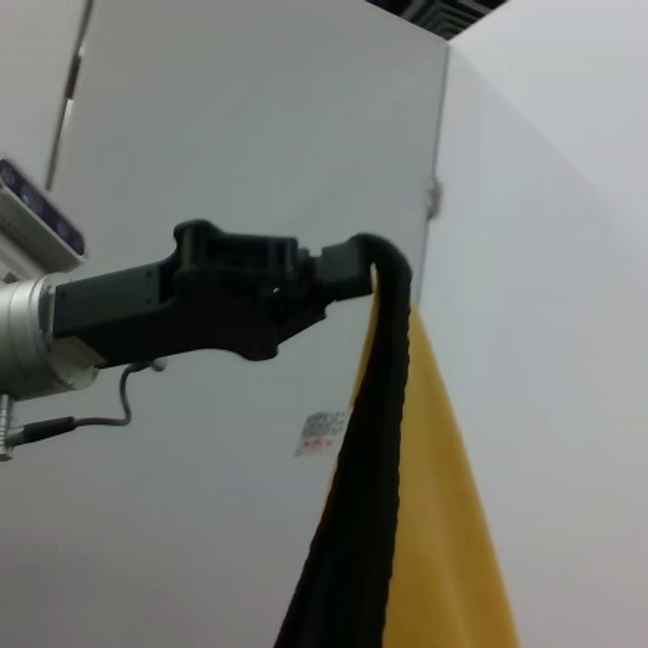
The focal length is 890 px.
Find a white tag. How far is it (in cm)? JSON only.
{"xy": [324, 432], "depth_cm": 85.4}
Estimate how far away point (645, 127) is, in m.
0.76
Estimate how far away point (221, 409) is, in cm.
82.5
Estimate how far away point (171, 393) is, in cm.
81.0
